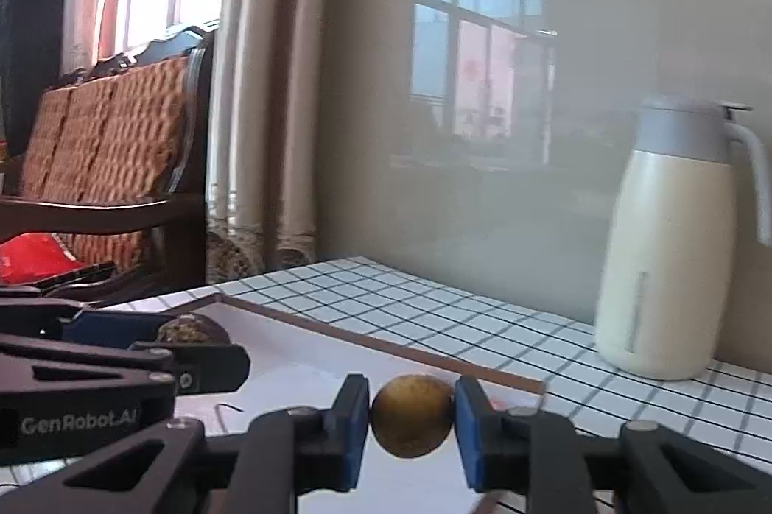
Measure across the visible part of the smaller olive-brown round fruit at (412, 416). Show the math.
Physical size ≈ 2.1 cm
Edges: (412, 374), (412, 457)
Size in the image = 457 - 374 = 83 px
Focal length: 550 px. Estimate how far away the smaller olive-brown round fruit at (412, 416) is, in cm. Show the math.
Depth = focal length · physical size / size in the image = 550 · 2.1 / 83 = 13.9 cm
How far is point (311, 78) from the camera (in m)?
0.849
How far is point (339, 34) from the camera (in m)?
0.886
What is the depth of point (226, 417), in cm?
38.9
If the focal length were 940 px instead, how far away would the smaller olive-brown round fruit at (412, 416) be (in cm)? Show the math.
Depth = focal length · physical size / size in the image = 940 · 2.1 / 83 = 23.8 cm
